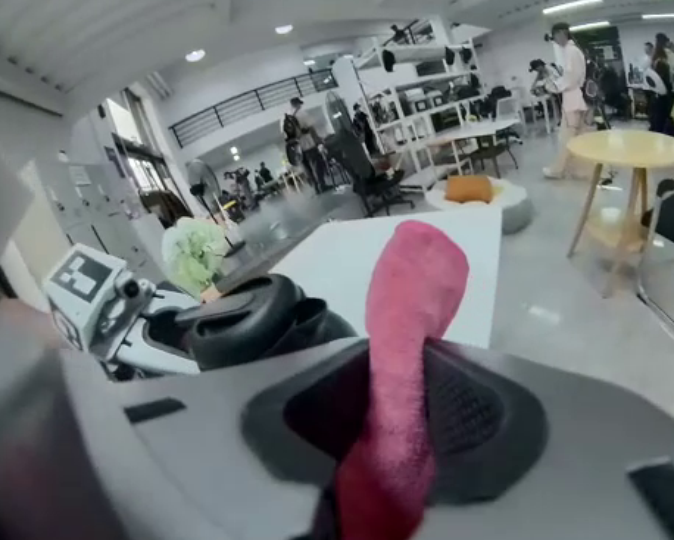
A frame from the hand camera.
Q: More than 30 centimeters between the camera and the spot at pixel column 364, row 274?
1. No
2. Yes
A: 2
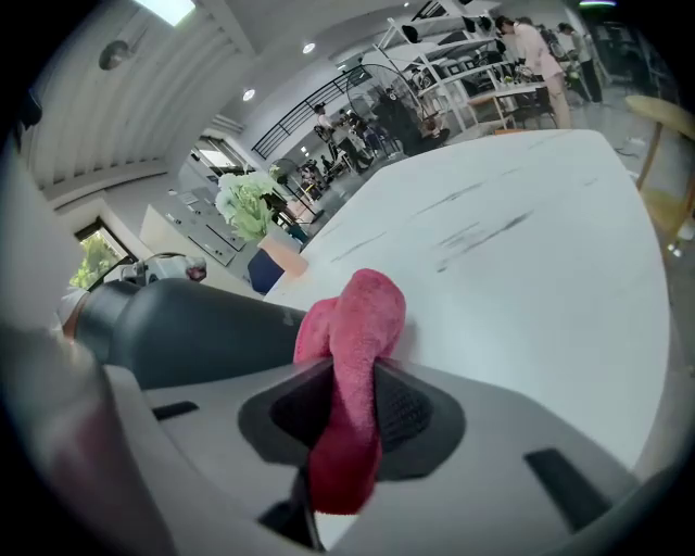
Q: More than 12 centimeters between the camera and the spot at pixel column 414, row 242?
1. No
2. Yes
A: 2
